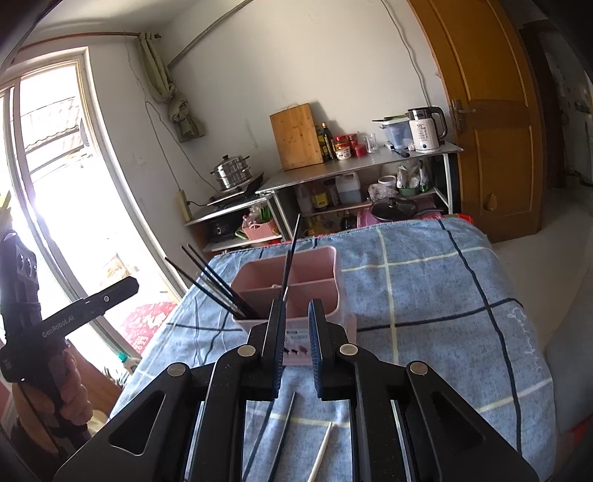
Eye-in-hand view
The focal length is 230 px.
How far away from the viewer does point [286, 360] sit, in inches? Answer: 12.7 in or so.
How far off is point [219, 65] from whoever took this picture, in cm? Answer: The depth is 127.8 cm.
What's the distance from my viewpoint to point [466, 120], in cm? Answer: It's about 84.3 cm away.
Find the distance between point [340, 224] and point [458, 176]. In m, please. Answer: Around 0.954 m.
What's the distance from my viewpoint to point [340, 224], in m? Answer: Looks like 1.729 m.
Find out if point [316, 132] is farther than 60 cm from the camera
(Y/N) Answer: Y
